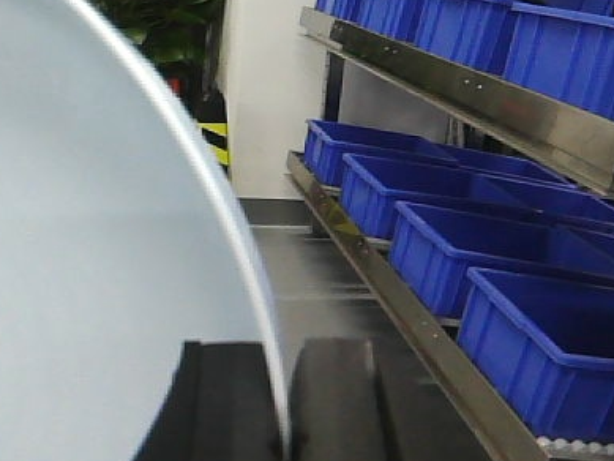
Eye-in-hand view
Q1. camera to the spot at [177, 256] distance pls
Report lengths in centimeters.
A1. Estimated at 14.1 cm.

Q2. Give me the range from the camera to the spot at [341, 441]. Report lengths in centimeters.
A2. Around 9.2 cm.

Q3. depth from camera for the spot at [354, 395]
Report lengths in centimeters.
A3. It's about 10.0 cm away.

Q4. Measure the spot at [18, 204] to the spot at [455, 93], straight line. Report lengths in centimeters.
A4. The distance is about 154.0 cm.

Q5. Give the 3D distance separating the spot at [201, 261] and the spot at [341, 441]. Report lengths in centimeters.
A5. roughly 5.5 cm

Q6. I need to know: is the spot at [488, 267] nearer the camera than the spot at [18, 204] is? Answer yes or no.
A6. no

